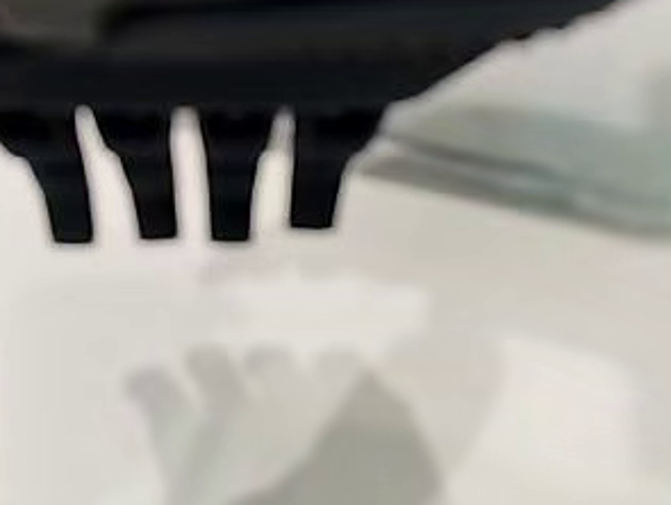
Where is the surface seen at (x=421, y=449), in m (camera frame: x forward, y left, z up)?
(0.228, -0.027, -0.063)

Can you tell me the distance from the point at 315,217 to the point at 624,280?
145mm

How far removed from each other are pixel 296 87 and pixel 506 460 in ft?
0.586

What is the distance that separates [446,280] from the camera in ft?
0.815

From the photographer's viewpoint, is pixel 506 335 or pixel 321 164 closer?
pixel 321 164

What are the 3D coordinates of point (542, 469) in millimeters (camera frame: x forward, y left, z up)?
(222, -61, -66)

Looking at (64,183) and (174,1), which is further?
(64,183)

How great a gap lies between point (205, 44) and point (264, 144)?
1.80 inches

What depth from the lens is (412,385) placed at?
0.776ft

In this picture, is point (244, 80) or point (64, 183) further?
point (64, 183)

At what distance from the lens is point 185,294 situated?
10.63 inches

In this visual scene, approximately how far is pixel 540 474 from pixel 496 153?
106mm

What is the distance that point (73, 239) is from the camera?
130mm

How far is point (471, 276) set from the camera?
0.247m

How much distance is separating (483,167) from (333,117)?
6.43 inches

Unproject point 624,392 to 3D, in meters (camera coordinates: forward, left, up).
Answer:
(0.230, -0.087, -0.043)

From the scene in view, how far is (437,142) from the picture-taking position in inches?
10.17

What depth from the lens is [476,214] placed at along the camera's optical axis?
0.836 ft

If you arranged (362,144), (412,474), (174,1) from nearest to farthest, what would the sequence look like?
(174,1) < (362,144) < (412,474)

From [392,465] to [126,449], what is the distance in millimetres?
99

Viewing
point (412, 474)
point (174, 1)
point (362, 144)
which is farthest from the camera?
point (412, 474)

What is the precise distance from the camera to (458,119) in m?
0.245

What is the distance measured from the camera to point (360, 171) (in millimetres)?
274
